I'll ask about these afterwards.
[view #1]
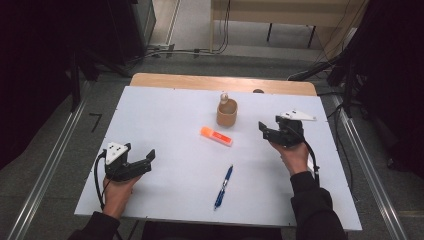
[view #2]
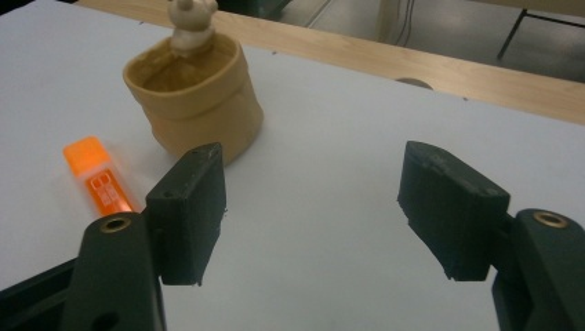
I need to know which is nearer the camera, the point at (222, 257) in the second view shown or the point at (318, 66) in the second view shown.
The point at (222, 257) in the second view shown.

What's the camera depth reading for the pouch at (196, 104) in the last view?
Approx. 187mm.

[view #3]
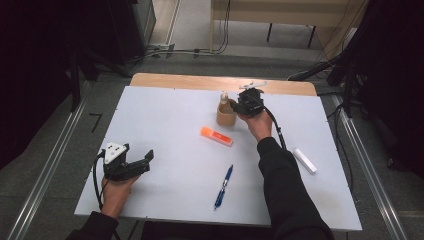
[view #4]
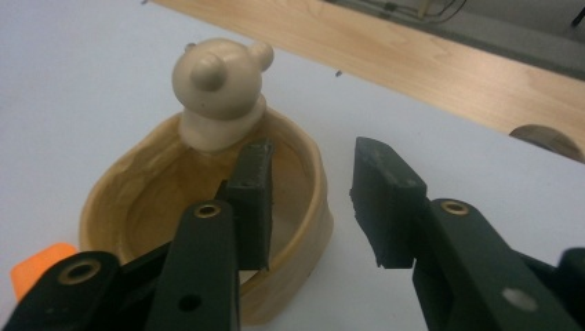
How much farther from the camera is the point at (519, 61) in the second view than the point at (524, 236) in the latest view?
1308mm.

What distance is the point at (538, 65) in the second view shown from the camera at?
Approx. 1442mm.

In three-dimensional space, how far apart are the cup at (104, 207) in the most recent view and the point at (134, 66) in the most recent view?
Approx. 194mm.

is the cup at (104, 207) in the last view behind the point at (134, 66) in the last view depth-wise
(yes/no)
No.

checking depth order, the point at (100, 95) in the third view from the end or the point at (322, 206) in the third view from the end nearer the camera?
The point at (322, 206) in the third view from the end.

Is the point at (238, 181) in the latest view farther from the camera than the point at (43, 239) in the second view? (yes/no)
No.

